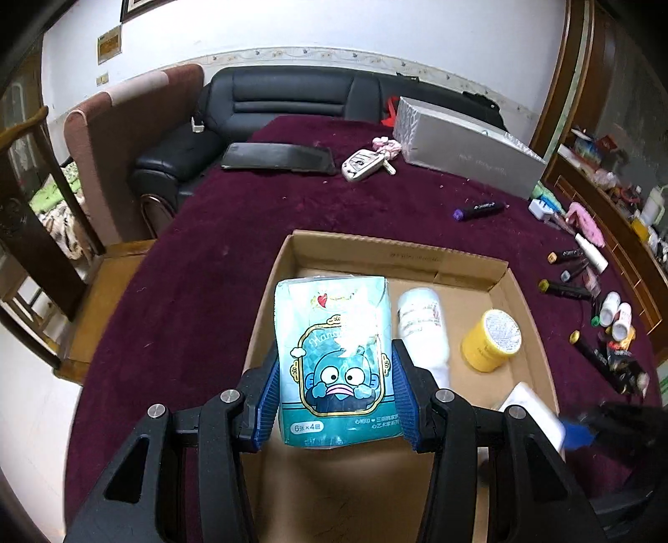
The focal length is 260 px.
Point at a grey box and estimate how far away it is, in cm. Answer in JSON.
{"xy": [468, 154], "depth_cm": 35.2}
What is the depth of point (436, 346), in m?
0.142
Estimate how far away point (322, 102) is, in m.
1.073
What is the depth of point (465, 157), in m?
0.357
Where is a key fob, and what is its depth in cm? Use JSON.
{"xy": [364, 165], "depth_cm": 32.5}
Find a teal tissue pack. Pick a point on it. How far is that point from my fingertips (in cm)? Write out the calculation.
Where the fingertips would meet: at (334, 349), depth: about 13.1 cm
Teal tissue pack: at (335, 355), depth: about 9.5 cm
Ahead = object depth - fingertip depth = 9.5 - 13.1 = -3.6 cm
Right of the fingertips: about 0.1 cm
Down from the fingertips: about -0.7 cm
Distance = sqrt(ahead^2 + right^2 + down^2) = sqrt((-3.6)^2 + 0.1^2 + (-0.7)^2) = 3.7 cm
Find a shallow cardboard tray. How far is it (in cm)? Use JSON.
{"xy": [401, 255], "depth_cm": 19.7}
